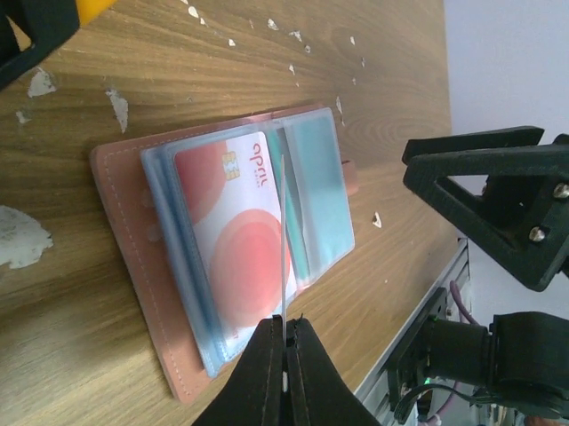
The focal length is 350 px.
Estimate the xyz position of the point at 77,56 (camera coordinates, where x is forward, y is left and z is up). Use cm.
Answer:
(11.3, 6.7, 5.2)

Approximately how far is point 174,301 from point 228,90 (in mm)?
100

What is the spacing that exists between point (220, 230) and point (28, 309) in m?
0.068

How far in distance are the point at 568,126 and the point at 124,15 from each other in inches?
24.02

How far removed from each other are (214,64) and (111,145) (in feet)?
0.220

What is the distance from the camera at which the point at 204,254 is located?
5.43 inches

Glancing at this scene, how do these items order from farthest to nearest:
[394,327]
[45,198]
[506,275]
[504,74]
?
[506,275]
[504,74]
[394,327]
[45,198]

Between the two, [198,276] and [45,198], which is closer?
[45,198]

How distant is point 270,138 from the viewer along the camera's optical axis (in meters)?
0.177

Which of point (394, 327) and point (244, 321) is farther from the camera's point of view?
point (394, 327)

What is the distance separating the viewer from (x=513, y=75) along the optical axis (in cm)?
52.9

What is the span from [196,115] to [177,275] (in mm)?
69

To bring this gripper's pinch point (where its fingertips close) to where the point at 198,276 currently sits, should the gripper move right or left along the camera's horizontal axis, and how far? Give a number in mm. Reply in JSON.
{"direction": "left", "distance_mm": 34}

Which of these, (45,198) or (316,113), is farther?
(316,113)

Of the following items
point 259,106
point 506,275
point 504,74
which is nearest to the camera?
point 259,106

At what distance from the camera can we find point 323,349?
72 millimetres

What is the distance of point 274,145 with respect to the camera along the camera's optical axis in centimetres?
17.9

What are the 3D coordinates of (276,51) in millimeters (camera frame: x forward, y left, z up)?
(196, 4, 93)

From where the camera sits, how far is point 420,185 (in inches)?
6.86

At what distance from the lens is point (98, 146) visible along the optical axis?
0.379 feet

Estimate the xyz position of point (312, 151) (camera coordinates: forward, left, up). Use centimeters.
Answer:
(20.2, -1.7, 3.8)

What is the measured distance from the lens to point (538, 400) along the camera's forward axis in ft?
0.961

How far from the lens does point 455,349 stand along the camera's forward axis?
35.5cm

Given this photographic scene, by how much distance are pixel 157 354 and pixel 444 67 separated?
0.564m

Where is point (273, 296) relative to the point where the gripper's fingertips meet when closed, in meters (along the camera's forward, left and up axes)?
(0.077, 0.006, -0.005)

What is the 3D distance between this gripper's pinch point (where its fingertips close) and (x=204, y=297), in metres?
0.054

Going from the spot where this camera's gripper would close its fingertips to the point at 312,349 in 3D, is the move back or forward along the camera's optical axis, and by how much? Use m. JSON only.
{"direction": "back", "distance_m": 0.024}
